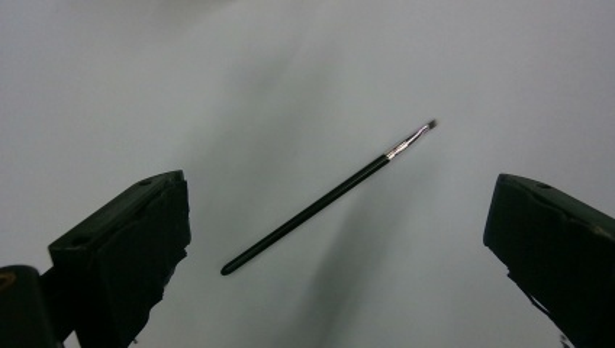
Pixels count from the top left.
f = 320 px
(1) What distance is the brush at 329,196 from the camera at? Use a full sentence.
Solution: The camera is separated from the brush at 329,196 by 18.3 cm.
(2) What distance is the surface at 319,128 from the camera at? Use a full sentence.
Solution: The camera is separated from the surface at 319,128 by 19.1 cm.
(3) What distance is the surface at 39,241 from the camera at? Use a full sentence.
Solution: The camera is separated from the surface at 39,241 by 20.1 cm.
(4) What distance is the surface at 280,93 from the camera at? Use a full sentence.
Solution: The camera is separated from the surface at 280,93 by 19.7 cm.
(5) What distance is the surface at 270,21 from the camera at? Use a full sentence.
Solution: The camera is separated from the surface at 270,21 by 20.5 cm.
